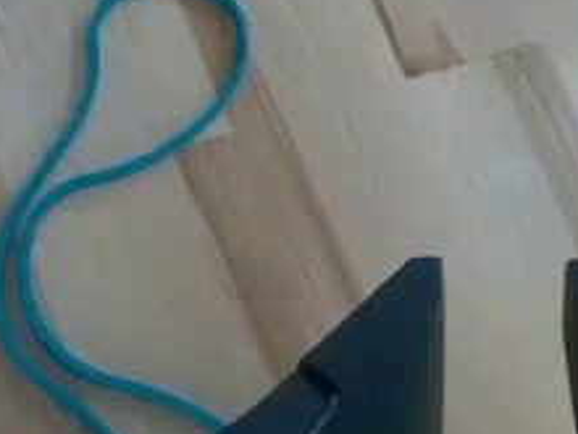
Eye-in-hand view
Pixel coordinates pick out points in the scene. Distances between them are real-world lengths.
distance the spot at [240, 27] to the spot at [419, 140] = 5 centimeters
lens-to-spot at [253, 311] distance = 17 centimeters
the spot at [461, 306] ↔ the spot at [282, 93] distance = 6 centimeters
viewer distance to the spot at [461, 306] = 18 centimeters
